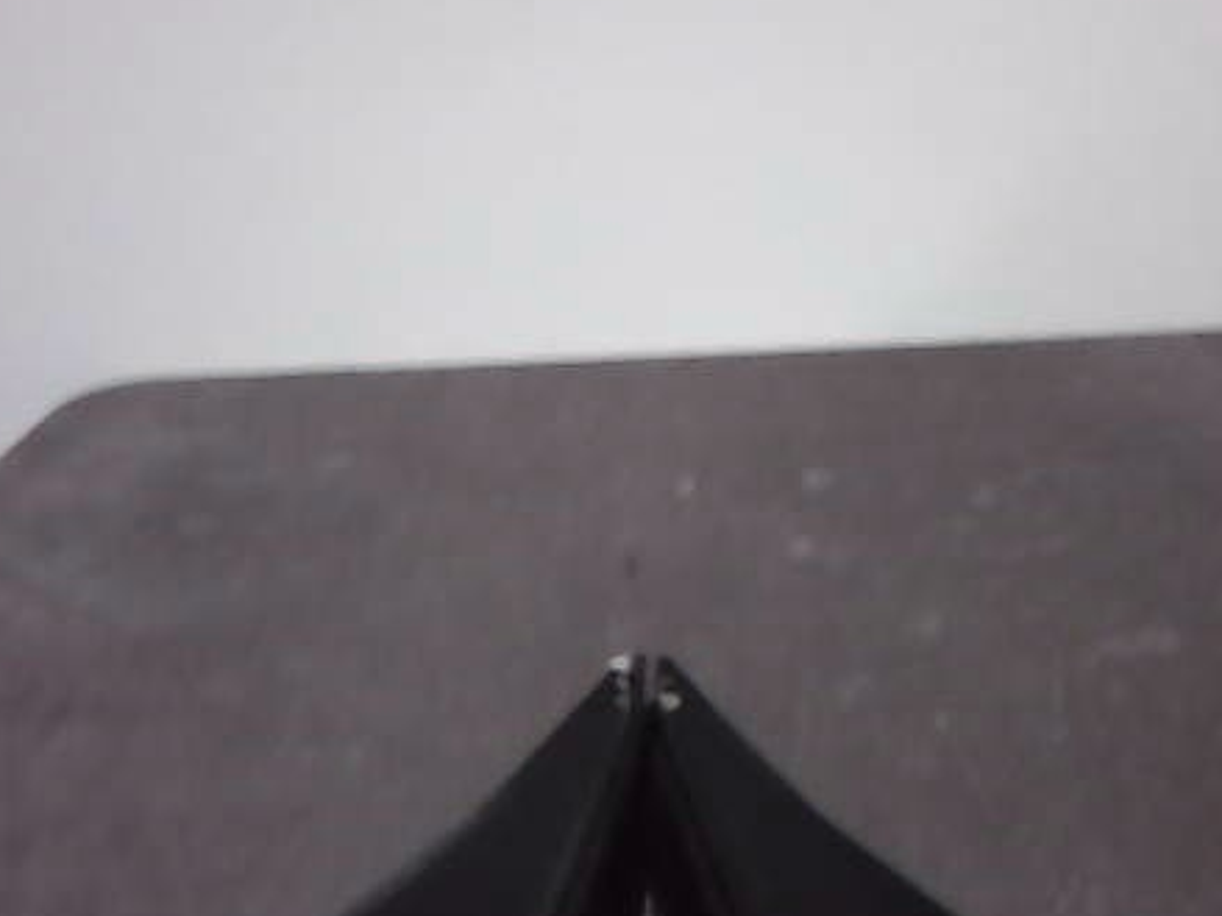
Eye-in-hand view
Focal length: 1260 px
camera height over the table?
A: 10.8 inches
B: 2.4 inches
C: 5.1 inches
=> A
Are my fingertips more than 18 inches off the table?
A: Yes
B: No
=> B
